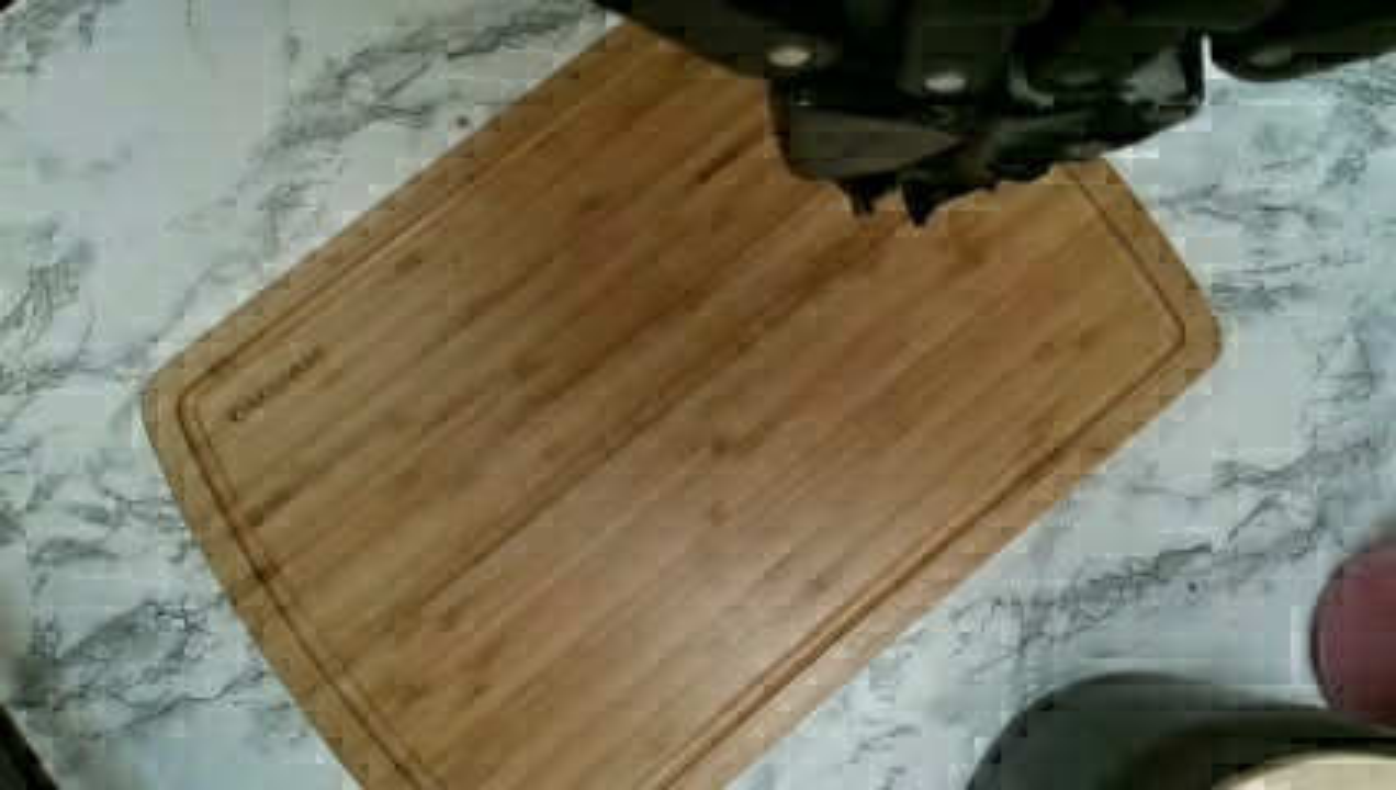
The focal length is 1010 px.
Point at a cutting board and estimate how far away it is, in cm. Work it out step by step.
Position in the image: (660, 446)
Edges: (478, 133), (871, 657)
Size in pixels = sqrt((871 - 478)^2 + (657 - 133)^2) = 655 px
Physical size ≈ 29.8 cm
Distance = focal length * physical size / size in pixels = 1010 * 29.8 / 655 = 46.0 cm
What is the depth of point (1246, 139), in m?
0.48
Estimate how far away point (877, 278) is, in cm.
45.7
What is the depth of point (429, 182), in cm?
47.7
